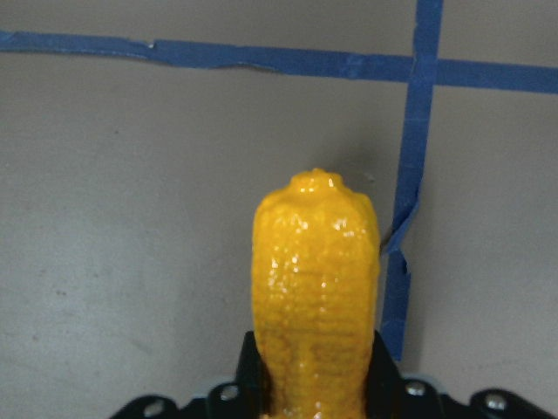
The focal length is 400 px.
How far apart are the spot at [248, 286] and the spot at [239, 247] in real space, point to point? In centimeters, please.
1.7
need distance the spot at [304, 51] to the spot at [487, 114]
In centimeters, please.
7.5
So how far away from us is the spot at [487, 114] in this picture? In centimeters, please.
15.6
